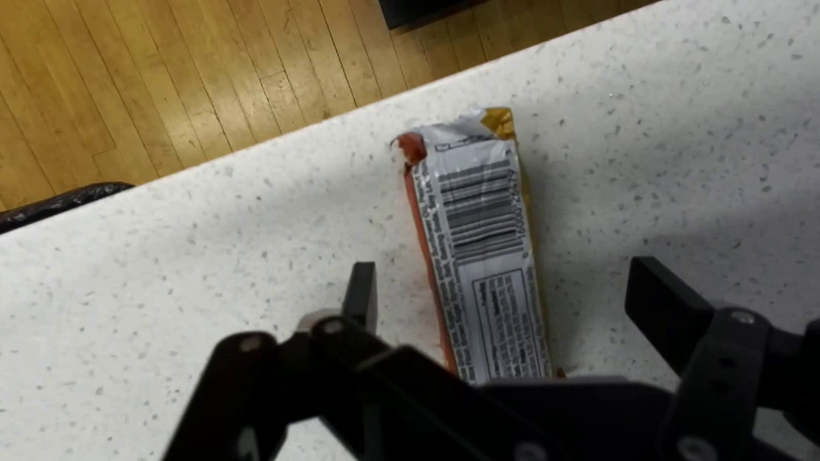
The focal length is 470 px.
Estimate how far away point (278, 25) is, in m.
0.952
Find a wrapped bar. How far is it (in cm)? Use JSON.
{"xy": [481, 257], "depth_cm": 15.7}
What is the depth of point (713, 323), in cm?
11.1
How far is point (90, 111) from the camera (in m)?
0.989
